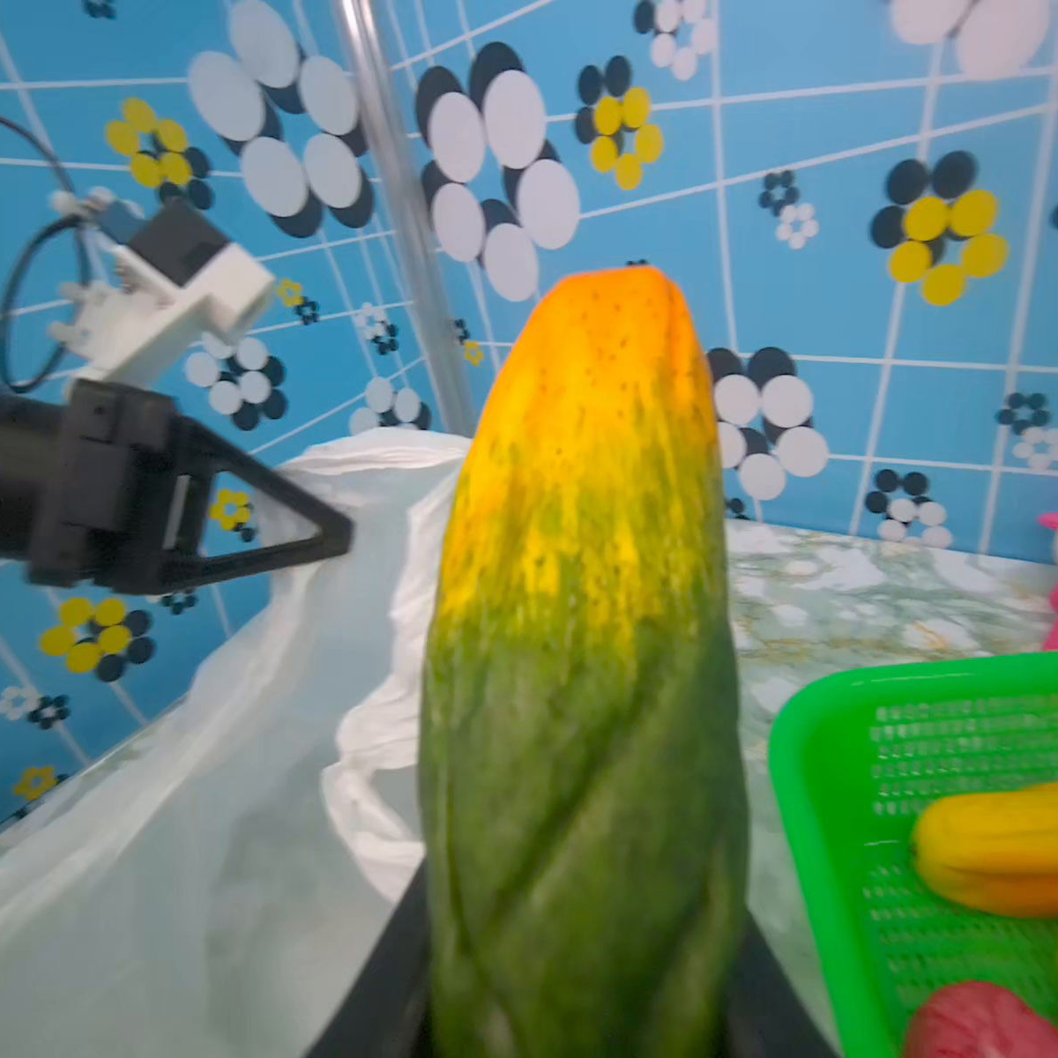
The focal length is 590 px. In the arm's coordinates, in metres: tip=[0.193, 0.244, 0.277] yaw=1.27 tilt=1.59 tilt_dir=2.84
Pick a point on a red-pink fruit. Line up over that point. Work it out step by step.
Red-pink fruit: pixel (984, 1021)
Where the gripper would land: (549, 847)
Offset right in the image ~ 0.131 m
Offset up in the image ~ 0.061 m, ignoring height (the point only appears below the landing spot because of the viewpoint)
Image right, in the arm's axes = (cos(yaw), sin(yaw)) = (cos(1.27), sin(1.27)) = (0.296, 0.955)
Image up, in the arm's axes = (-sin(yaw), cos(yaw)) = (-0.955, 0.296)
Move = offset right * image right + offset up * image up = 0.131 * (0.296, 0.955) + 0.061 * (-0.955, 0.296) = (-0.019, 0.143) m
New position = tip + move = (0.193, 0.244) + (-0.019, 0.143) = (0.174, 0.387) m
Length of the move = sqrt((-0.019)**2 + 0.143**2) = 0.144 m
Lined up already (within 0.02 m)? 0.144 >= 0.02, so no
